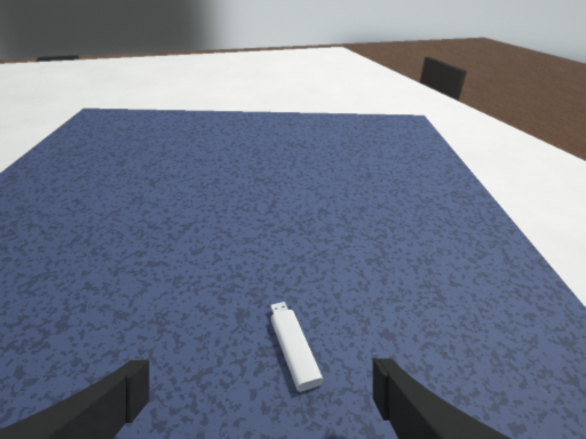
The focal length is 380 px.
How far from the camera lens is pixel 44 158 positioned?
31.7 centimetres

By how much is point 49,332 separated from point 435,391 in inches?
6.83

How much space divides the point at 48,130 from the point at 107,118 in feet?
0.179

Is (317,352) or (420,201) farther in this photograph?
(420,201)

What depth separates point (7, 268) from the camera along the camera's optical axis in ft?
0.687

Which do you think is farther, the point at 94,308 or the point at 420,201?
the point at 420,201

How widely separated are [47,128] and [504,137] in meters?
0.452

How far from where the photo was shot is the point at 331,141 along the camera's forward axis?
0.361 m

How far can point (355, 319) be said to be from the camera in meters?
0.186

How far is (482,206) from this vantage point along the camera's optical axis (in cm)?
27.4

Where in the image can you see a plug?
(295,348)

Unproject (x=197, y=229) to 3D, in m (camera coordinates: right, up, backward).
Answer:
(-0.061, -0.006, -0.243)

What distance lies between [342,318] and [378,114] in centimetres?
29.7

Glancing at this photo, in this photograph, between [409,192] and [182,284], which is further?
[409,192]

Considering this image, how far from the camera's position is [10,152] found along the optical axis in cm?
32.6

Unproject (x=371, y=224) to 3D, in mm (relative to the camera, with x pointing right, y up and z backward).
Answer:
(52, -3, -252)

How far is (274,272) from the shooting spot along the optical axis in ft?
0.696

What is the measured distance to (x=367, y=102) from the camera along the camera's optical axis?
46.1cm
